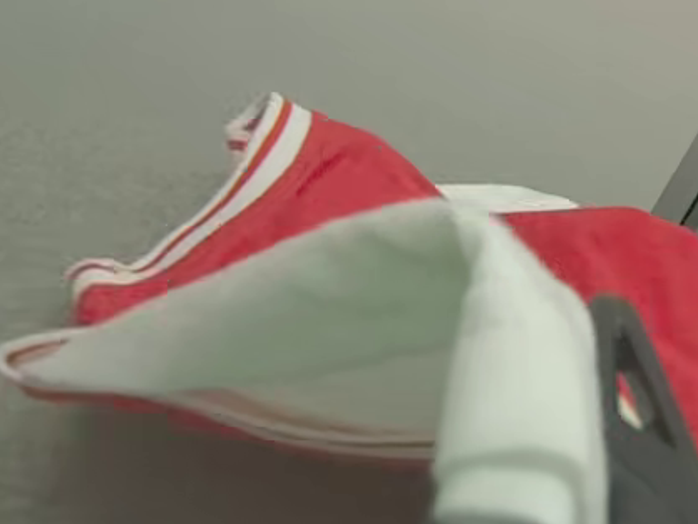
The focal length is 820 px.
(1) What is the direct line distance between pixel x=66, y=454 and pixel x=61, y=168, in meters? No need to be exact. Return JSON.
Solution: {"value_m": 0.13}
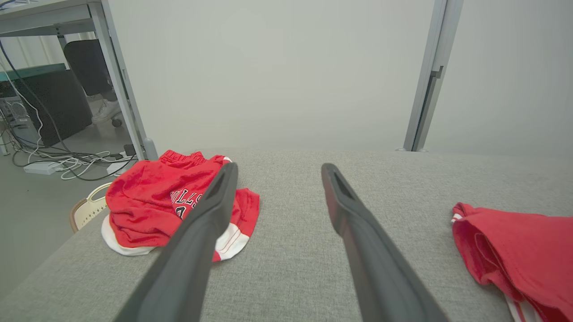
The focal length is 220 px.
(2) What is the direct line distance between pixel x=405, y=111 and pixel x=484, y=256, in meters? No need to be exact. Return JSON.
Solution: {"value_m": 0.58}
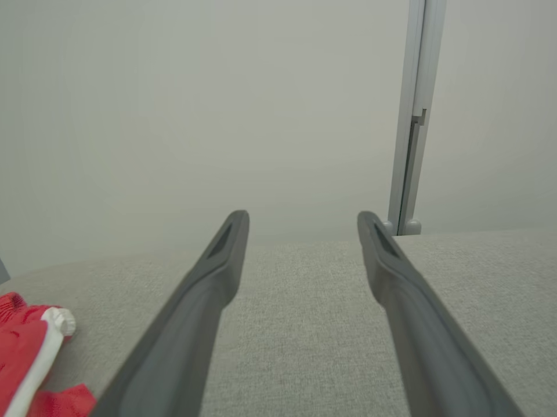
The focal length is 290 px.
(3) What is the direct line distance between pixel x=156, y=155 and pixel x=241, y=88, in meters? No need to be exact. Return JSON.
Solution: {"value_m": 0.23}
